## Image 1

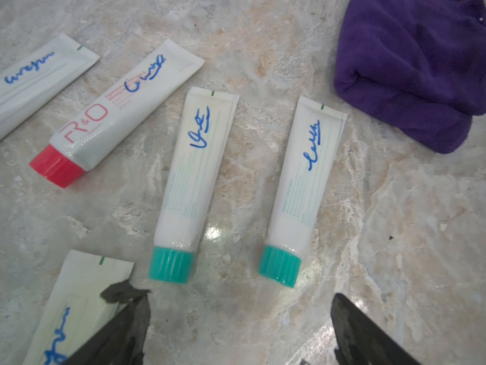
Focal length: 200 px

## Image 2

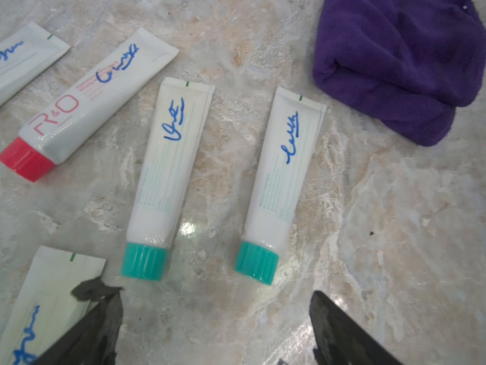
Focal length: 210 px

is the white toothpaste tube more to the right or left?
left
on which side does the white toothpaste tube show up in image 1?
left
